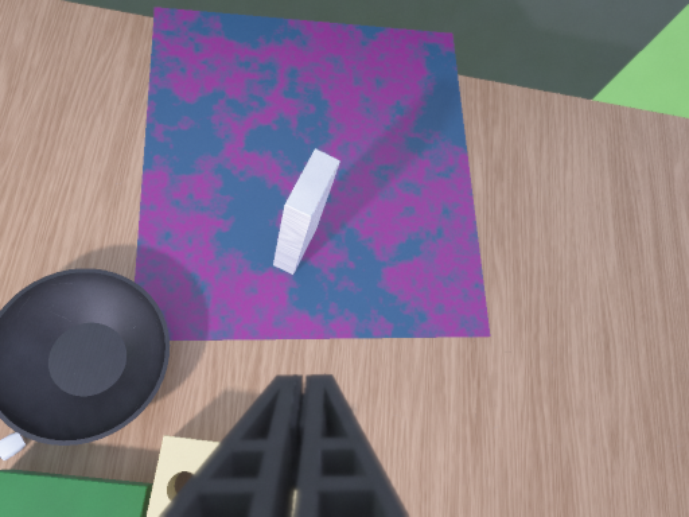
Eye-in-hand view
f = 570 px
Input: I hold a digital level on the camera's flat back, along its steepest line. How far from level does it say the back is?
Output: 21°
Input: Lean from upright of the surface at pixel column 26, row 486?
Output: 90°
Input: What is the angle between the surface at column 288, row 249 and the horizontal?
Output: 90°
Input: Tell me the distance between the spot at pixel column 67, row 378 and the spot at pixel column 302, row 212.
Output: 24 centimeters
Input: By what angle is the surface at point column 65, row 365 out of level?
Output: 0°
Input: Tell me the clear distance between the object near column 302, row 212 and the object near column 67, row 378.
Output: 10 centimeters
